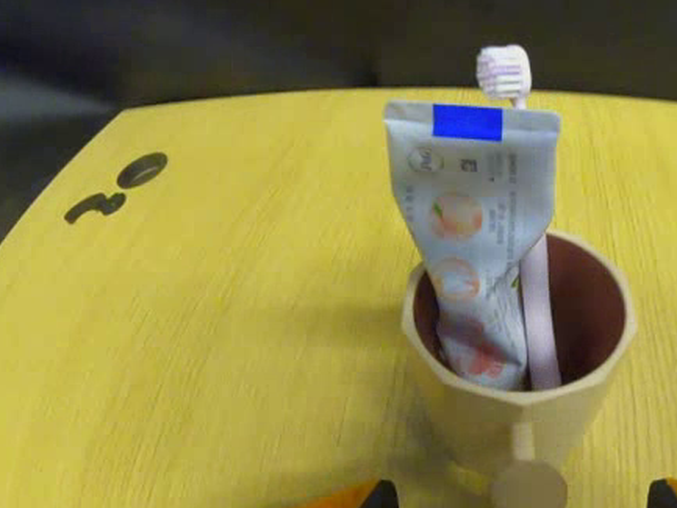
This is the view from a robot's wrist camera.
Please tell me the depth of the point at (229, 189) as seen from the camera.
Answer: 40.2cm
What margin of depth does the point at (152, 374) have over the point at (393, 135)?
Answer: 15.0cm
Does the point at (124, 371) or the point at (290, 152) sit farther from the camera?
Answer: The point at (290, 152)
Report the depth value at the point at (172, 189).
Answer: 42.2cm
Taking depth into account, what's the distance between the point at (310, 83) and the point at (290, 152)?
Answer: 10.1cm
